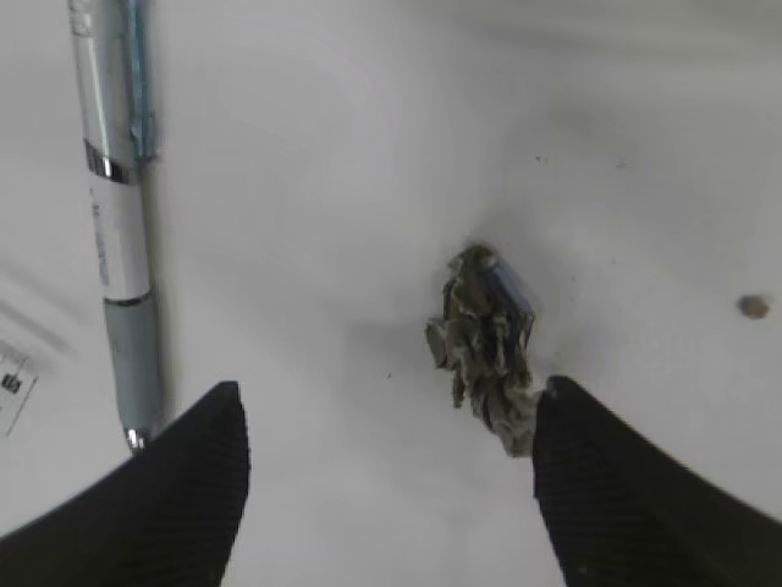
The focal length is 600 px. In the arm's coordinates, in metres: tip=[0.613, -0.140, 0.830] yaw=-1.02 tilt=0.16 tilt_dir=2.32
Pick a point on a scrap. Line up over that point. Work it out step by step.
Scrap: pixel (486, 343)
Spot straight below the gripper: (409, 301)
Offset right in the image ≈ 0.020 m
Offset up in the image ≈ -0.002 m
Image right, in the arm's axes = (cos(yaw), sin(yaw)) = (cos(-1.02), sin(-1.02)) = (0.523, -0.852)
Image up, in the arm's axes = (-sin(yaw), cos(yaw)) = (0.852, 0.523)
Move = offset right * image right + offset up * image up = 0.020 * (0.523, -0.852) + (-0.002) * (0.852, 0.523) = (0.009, -0.018) m
Goal = tip + move = (0.613, -0.140) + (0.009, -0.018) = (0.622, -0.158) m
Distance to move = sqrt(0.009^2 + (-0.018)^2) = 0.02012 m
Lined up to begin with (within 0.02 m)? 0.02012 >= 0.02, so no
